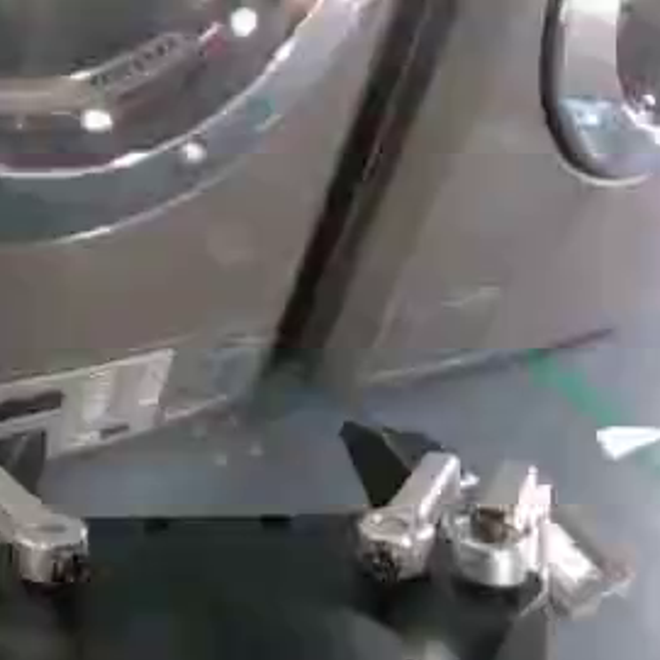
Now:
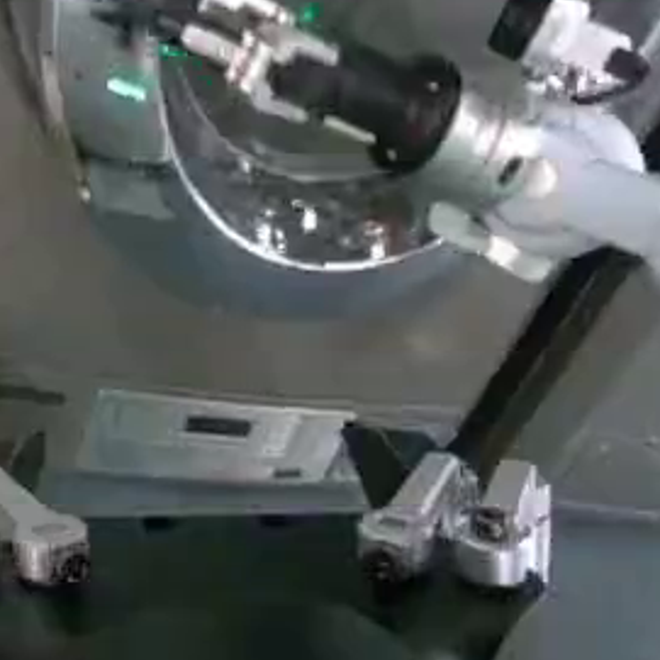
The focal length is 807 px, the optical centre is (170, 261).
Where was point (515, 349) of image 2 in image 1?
[315, 238]
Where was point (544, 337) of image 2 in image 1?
[340, 219]
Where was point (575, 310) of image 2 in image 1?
[365, 186]
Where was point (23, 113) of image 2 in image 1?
out of view
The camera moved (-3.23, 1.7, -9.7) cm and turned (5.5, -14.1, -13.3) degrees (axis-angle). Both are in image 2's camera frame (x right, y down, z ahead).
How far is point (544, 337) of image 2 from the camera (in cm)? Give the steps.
In image 1: (340, 219)
Lens distortion: small
With the camera's turn undone = (340, 219) rotated by (-5.5, 14.1, 13.3) degrees = (559, 364)
Parallax in y = 364 − 337 = 27 px
Pixels from centre = 364 − 261 = 103 px
Depth = (focal length × move down − pixels from centre × move ahead) / parallax = (807 × 1.7 − 103 × (-9.7)) / 27 = (1371.9 − (-999.1)) / 27 = 2371 / 27 = 87.8 cm
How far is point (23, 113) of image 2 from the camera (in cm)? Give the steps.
In image 1: out of view, so can't triangulate
Estimated depth ≈ 60.1 cm
